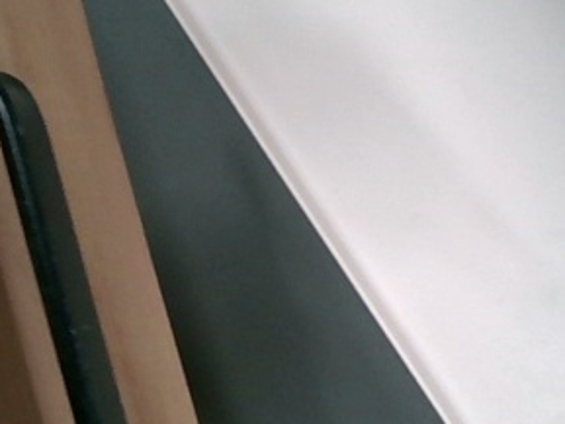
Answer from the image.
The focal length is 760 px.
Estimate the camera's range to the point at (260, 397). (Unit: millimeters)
456 millimeters
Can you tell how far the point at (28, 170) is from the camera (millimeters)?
186 millimeters
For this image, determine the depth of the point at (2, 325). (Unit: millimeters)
206 millimeters
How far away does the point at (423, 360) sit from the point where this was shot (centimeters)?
41.9 centimeters
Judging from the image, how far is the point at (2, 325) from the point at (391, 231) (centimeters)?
25.5 centimeters
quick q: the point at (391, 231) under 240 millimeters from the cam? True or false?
false
